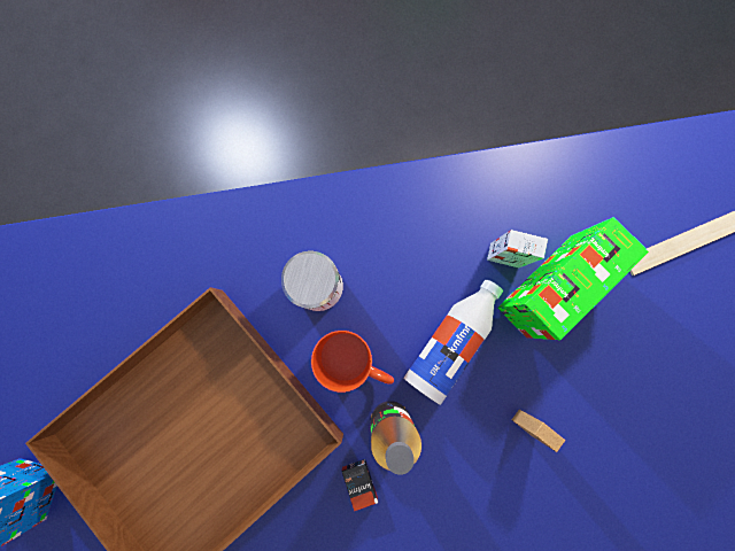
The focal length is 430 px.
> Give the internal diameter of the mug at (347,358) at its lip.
Roughly 7.6 centimeters
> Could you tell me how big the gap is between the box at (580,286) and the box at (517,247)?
Roughly 2.0 centimeters
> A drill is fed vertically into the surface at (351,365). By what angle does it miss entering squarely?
Roughly 0 deg
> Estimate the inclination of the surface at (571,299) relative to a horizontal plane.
Roughly 0 deg
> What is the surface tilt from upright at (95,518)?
Roughly 0 deg
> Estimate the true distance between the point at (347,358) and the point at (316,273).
Roughly 16.1 centimeters
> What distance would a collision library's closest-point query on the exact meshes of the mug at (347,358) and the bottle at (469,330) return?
Roughly 1.6 centimeters
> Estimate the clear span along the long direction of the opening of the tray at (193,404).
Roughly 31.3 centimeters
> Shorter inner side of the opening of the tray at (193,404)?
Roughly 27.5 centimeters
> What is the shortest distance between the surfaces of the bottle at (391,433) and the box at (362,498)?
Roughly 3.5 centimeters
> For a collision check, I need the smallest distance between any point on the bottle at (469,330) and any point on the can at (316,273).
Roughly 14.3 centimeters
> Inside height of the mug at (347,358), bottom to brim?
Roughly 7.9 centimeters
